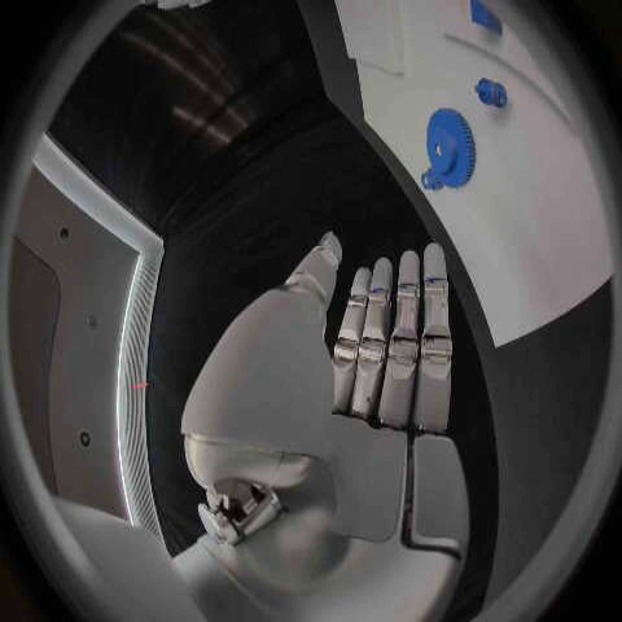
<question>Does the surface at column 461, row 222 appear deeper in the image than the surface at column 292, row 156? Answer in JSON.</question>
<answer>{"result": false}</answer>
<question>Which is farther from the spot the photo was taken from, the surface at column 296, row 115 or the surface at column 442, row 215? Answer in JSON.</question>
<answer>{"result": "surface at column 296, row 115"}</answer>
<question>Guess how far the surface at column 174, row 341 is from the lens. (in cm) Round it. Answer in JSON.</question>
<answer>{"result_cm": 106}</answer>
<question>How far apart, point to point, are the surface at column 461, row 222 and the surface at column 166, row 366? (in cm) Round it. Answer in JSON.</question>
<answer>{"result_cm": 163}</answer>
